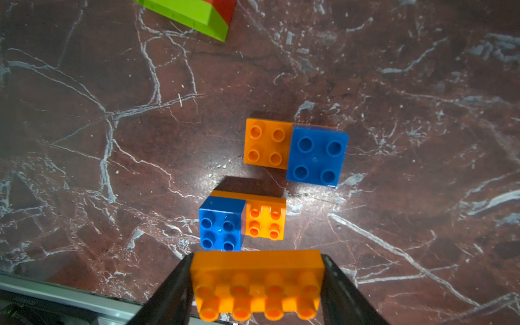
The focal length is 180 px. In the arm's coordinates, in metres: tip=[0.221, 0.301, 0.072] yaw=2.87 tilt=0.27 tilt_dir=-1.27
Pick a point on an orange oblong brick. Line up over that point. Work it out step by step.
Orange oblong brick: at (269, 282)
Spot straight below the gripper: (256, 263)
Gap right in the image ≈ 0.008 m
Gap up in the image ≈ 0.002 m
Image right, in the arm's axes = (cos(yaw), sin(yaw)) = (cos(2.87), sin(2.87)) = (-0.963, 0.268)
Image up, in the arm's axes = (-sin(yaw), cos(yaw)) = (-0.268, -0.963)
Move = gap right · image right + gap up · image up = 0.008 · (-0.963, 0.268) + 0.002 · (-0.268, -0.963) = (-0.008, 0.000) m
Target = tip + move = (0.221, 0.301) + (-0.008, 0.000) = (0.213, 0.301) m
Distance to move = √((-0.008)² + 0.000²) = 0.008 m
Lined up before the move (within 0.02 m)? 0.008 < 0.02, so yes
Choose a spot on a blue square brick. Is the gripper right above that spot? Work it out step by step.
Blue square brick: at (318, 145)
Spot straight below the gripper: (256, 263)
Gap right in the image ≈ 0.032 m
Gap up in the image ≈ 0.054 m
Image right, in the arm's axes = (cos(yaw), sin(yaw)) = (cos(2.87), sin(2.87)) = (-0.963, 0.268)
Image up, in the arm's axes = (-sin(yaw), cos(yaw)) = (-0.268, -0.963)
Move = gap right · image right + gap up · image up = 0.032 · (-0.963, 0.268) + 0.054 · (-0.268, -0.963) = (-0.045, -0.043) m
Target = tip + move = (0.221, 0.301) + (-0.045, -0.043) = (0.176, 0.258) m
Distance to move = √((-0.045)² + (-0.043)²) = 0.062 m
Lined up (within 0.02 m)? 0.062 ≥ 0.02, so no
